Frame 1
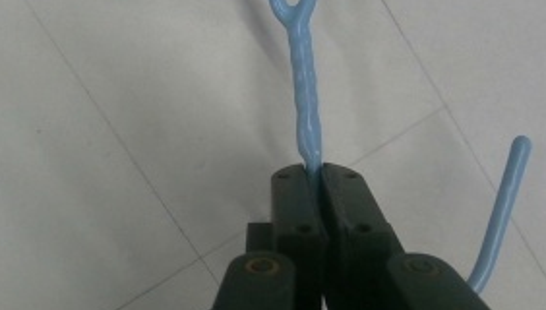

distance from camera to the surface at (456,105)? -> 13.2 centimeters
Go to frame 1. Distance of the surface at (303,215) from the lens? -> 7.9 centimeters
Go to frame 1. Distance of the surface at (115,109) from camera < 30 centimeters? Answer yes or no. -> Yes
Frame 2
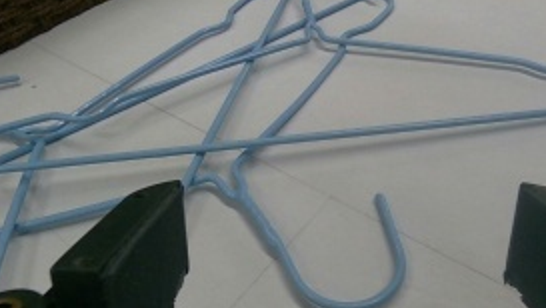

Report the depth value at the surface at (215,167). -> 23.4 centimeters
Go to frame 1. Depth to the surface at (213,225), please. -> 13.6 centimeters
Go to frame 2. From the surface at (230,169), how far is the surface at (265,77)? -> 8.5 centimeters
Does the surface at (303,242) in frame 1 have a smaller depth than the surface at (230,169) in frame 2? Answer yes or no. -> Yes
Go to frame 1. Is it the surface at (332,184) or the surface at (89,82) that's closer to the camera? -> The surface at (332,184)
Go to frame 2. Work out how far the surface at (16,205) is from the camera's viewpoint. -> 22.6 centimeters
